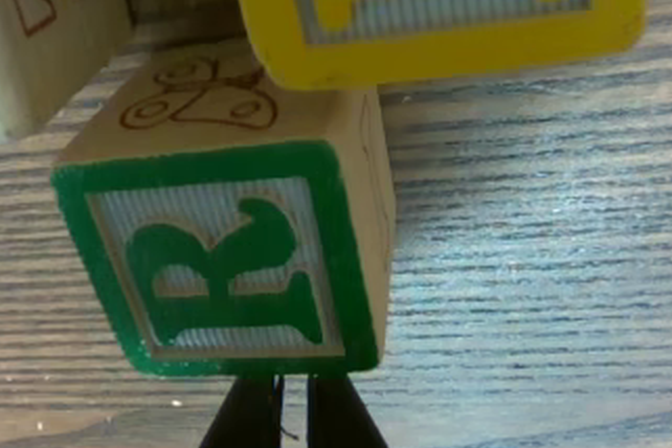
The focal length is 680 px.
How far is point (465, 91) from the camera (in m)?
0.089
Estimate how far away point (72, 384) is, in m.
0.130
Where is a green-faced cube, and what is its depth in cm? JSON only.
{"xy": [222, 181], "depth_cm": 6.5}
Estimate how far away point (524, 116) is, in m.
0.089
